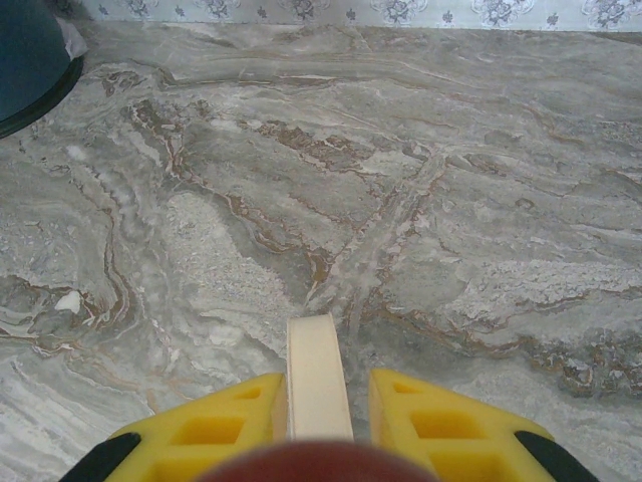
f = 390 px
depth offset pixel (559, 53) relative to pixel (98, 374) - 0.156 metres.
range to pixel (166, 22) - 0.537 metres.
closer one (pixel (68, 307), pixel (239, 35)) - Pixel (68, 307).
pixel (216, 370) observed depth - 0.268 metres.
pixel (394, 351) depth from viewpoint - 0.265 metres.
